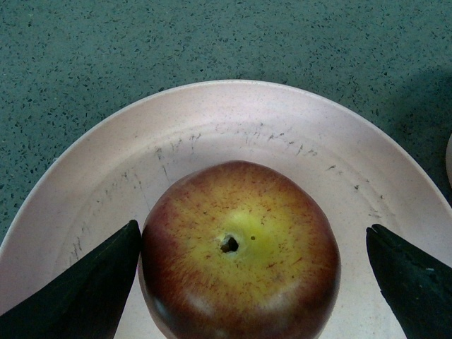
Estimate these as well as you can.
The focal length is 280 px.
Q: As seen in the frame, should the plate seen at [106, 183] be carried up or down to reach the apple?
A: Down
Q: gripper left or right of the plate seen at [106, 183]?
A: Right
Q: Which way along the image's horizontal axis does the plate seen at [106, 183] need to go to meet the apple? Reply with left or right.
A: Right
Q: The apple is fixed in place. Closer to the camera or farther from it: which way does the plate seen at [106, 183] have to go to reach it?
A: Closer
